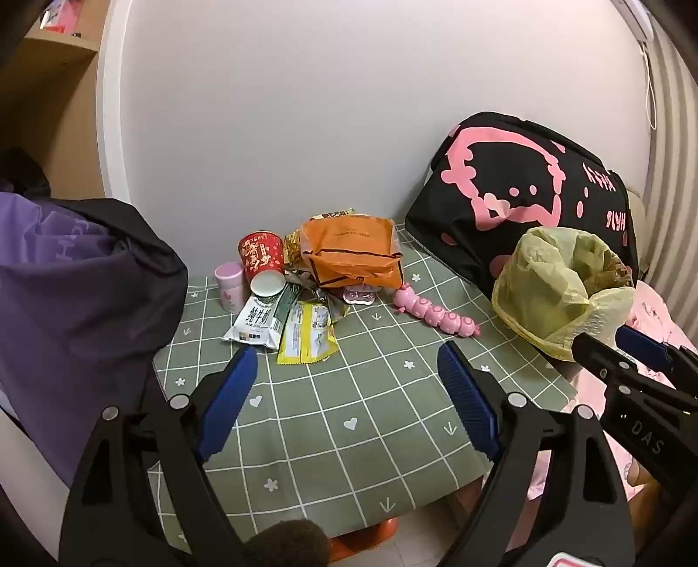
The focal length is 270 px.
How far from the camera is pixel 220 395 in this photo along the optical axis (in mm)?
74

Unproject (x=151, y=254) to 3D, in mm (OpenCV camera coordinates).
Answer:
(-296, -39, 331)

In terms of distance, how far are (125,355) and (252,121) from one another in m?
0.386

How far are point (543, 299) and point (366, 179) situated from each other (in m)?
0.350

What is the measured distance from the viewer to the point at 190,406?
0.211ft

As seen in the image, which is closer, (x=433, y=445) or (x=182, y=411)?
(x=182, y=411)

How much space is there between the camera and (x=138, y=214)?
324 millimetres

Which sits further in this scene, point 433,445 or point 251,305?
point 251,305

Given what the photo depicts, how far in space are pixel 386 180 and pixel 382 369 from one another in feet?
1.090

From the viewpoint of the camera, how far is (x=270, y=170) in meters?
0.407

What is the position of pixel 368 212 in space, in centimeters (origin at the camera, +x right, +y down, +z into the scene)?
(4.3, -12.6, 49.3)

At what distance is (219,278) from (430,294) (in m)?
0.331

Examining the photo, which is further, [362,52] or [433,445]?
[362,52]

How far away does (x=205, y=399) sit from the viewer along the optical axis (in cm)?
7.0

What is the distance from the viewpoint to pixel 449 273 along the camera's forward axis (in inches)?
16.88

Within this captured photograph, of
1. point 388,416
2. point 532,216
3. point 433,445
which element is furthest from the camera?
point 532,216

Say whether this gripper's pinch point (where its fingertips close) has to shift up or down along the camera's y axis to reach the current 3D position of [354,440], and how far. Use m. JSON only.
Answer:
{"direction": "down", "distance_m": 0.124}

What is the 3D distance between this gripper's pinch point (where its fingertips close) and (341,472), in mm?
160

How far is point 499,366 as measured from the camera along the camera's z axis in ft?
0.997

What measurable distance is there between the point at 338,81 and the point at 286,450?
51.1cm

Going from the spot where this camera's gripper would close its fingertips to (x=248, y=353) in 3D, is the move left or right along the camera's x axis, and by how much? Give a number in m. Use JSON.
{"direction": "left", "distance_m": 0.039}

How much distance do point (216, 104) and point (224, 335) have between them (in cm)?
35.4

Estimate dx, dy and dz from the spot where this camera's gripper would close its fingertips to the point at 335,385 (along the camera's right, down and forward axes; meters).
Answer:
(-0.012, 0.086, 0.161)

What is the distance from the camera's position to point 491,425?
0.198 ft

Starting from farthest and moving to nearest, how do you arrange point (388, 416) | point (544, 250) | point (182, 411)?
point (544, 250) → point (388, 416) → point (182, 411)

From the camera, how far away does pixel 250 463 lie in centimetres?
20.2

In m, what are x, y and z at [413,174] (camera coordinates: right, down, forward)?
(0.130, -0.202, 0.474)
